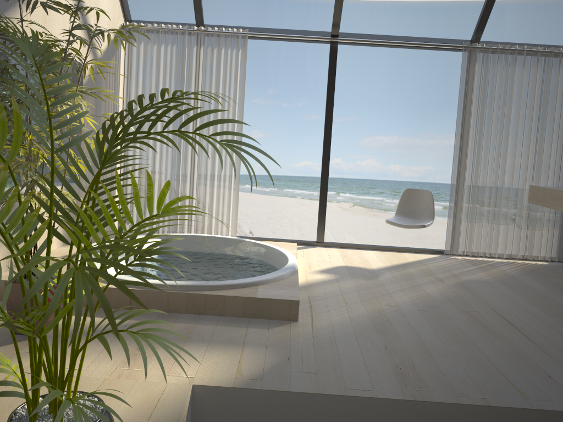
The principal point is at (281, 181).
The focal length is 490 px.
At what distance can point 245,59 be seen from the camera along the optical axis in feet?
15.5

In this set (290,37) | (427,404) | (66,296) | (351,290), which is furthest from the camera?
(290,37)

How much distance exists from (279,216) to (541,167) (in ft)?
35.9

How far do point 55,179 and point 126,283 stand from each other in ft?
8.56

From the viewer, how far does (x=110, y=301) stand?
2.81 m

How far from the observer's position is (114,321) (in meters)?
1.00

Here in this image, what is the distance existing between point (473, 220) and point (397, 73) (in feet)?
35.1

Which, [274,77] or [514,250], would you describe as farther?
[274,77]

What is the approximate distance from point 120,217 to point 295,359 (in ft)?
4.65

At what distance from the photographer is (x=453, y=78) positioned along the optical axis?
1439cm

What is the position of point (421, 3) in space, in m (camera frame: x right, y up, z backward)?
(4.16, 5.32, -14.48)

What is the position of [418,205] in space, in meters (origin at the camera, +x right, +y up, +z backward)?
(1.29, -0.23, -4.61)

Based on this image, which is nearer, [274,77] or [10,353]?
[10,353]

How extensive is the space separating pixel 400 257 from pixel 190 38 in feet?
9.67

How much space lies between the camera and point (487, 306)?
3316 mm

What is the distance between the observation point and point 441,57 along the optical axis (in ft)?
47.4

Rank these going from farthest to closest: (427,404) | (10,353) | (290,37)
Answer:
(290,37)
(10,353)
(427,404)

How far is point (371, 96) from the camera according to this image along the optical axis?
48.9 feet

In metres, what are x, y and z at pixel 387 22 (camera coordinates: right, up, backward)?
(3.21, 4.82, -14.69)

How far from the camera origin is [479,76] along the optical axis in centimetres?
469

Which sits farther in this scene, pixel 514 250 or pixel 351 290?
pixel 514 250

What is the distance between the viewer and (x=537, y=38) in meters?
13.7

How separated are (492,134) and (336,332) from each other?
303 centimetres
